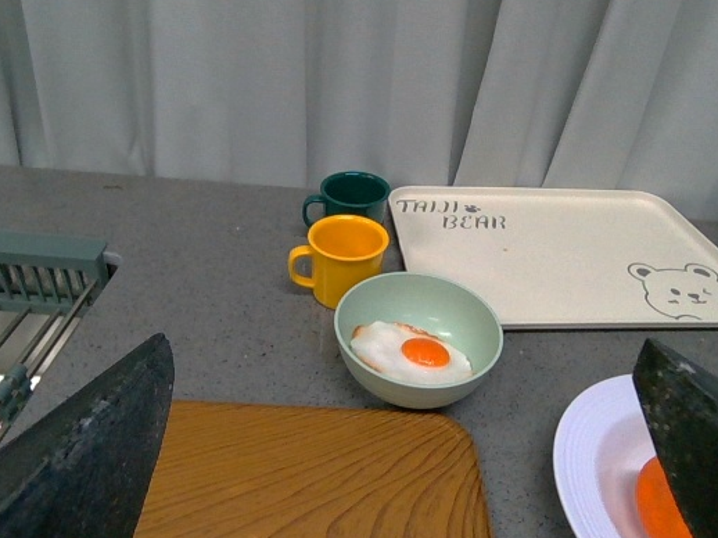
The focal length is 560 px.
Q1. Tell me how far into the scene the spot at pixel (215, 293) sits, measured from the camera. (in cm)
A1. 56.2 centimetres

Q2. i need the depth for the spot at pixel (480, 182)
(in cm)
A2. 74.5 centimetres

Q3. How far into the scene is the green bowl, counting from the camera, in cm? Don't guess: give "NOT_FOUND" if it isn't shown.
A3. 40.7 centimetres

